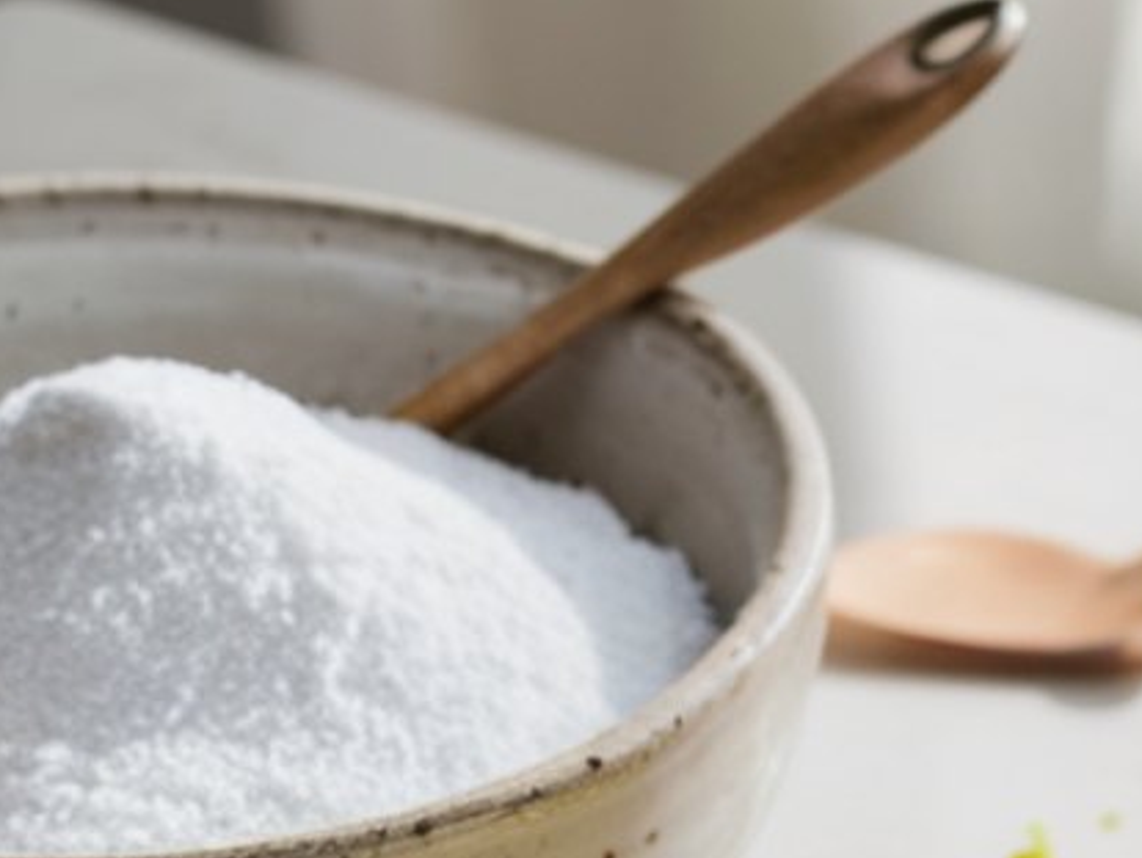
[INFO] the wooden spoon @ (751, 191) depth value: 72.6 cm.
